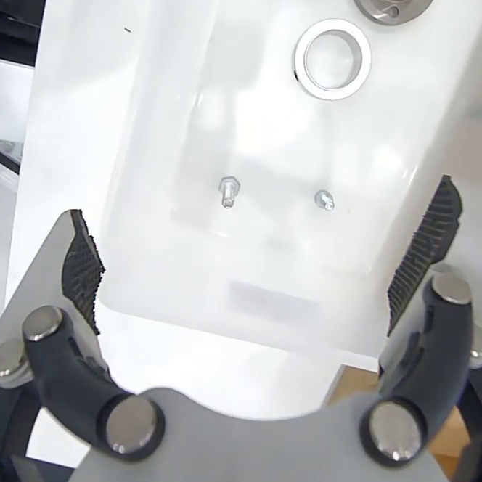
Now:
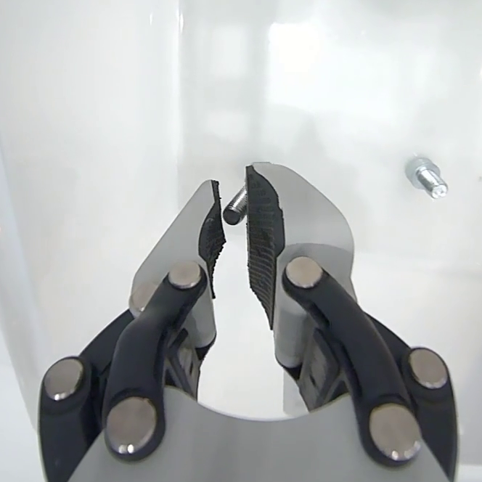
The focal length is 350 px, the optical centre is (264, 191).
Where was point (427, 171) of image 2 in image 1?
[326, 198]
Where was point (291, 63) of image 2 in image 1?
[251, 123]
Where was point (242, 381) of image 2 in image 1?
[176, 355]
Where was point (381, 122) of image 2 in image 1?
[298, 165]
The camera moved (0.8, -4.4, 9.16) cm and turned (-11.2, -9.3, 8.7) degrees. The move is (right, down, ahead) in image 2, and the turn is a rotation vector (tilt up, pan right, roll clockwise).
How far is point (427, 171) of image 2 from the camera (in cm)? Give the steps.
In image 1: (326, 198)
Lens distortion: too large to triangulate
Depth by eye ≈ 14.7 cm
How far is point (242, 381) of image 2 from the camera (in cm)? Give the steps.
In image 1: (176, 355)
Lens distortion: small
Corrected for the turn = (176, 355) rotated by (11.2, 9.3, -8.7) degrees = (257, 281)
Shift in y = 281 - 381 = -100 px
Pixels from centre = 281 - 191 = 90 px
Depth = (focal length × move down - pixels from centre × move ahead) / shift = (350 × (-4.4) - 90 × 9.16) / (-100) = (-1540 - 824.4) / (-100) = -2364.4 / (-100) = 23.6 cm
